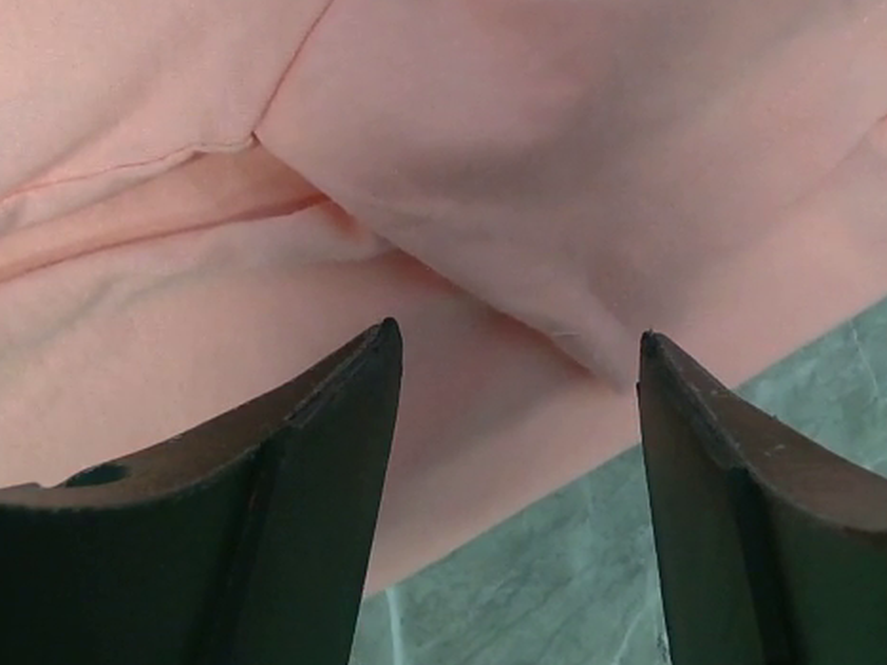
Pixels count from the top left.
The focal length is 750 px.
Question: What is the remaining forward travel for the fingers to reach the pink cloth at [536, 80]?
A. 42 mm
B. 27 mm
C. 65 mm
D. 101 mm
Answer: A

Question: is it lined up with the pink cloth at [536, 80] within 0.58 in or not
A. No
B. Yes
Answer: A

